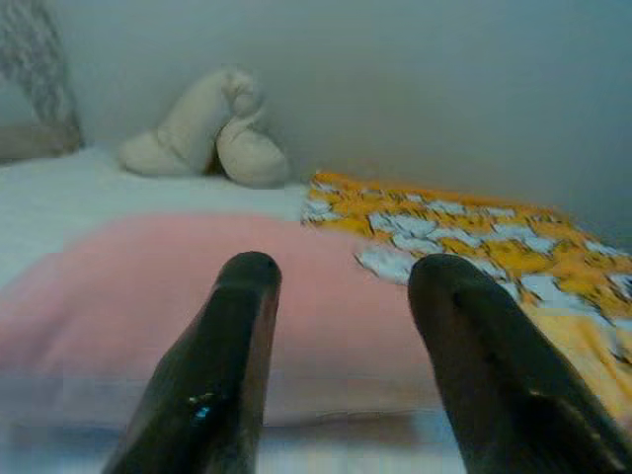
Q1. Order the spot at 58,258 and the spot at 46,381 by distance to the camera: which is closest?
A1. spot at 46,381

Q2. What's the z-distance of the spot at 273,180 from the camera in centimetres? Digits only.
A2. 109.2

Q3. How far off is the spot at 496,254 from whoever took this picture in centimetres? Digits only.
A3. 78.3

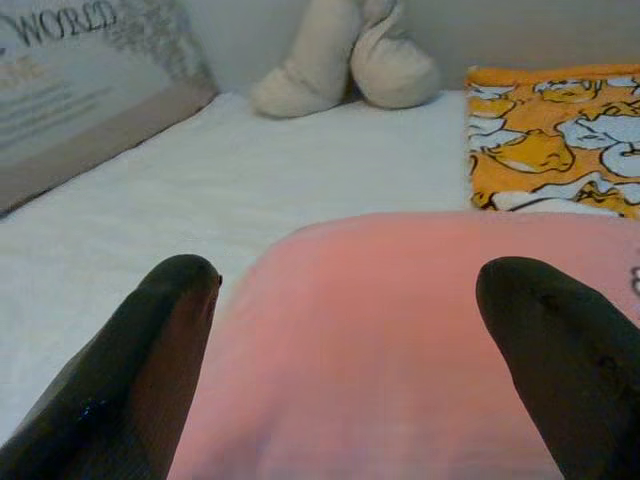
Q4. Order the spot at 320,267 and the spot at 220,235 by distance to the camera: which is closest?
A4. spot at 320,267

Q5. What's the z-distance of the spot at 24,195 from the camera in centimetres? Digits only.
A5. 76.9

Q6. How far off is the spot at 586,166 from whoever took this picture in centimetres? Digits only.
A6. 59.2

